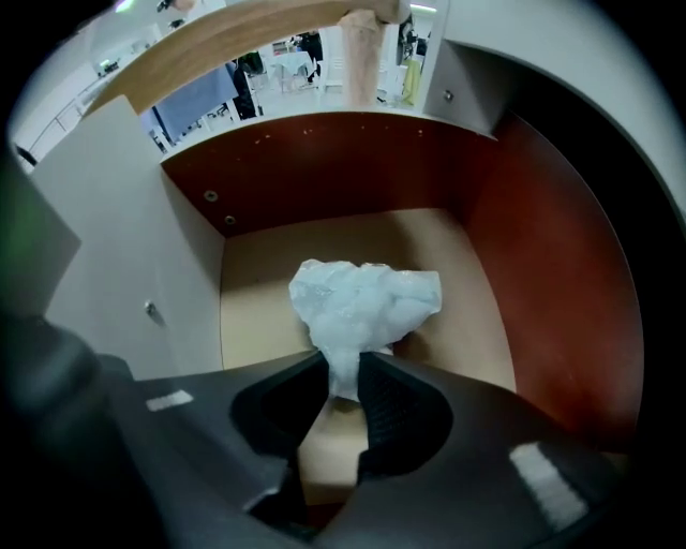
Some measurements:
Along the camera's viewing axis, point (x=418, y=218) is 6 inches out.
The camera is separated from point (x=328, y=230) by 6 inches.
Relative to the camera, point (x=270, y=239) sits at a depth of 6 inches.
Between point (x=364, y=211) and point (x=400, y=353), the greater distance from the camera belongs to point (x=364, y=211).
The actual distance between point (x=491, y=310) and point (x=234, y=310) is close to 9 inches.
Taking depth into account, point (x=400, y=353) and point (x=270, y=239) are 6 inches apart.
